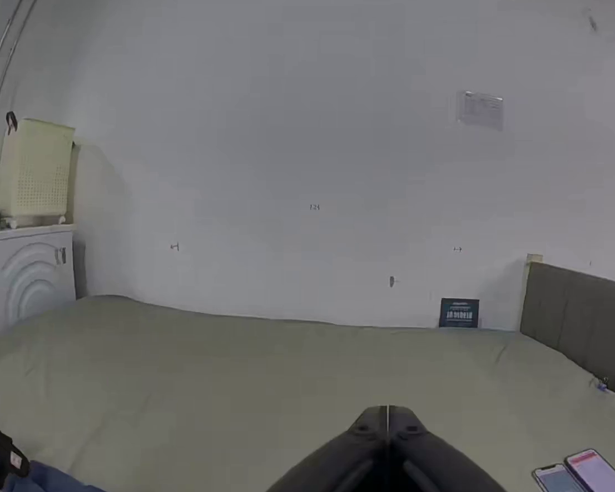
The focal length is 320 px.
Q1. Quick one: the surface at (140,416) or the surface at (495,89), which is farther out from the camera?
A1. The surface at (495,89)

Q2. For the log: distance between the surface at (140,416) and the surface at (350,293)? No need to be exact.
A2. Roughly 0.92 m

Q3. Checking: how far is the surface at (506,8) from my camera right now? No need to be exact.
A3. Roughly 1.09 m

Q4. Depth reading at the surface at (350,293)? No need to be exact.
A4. Roughly 1.28 m

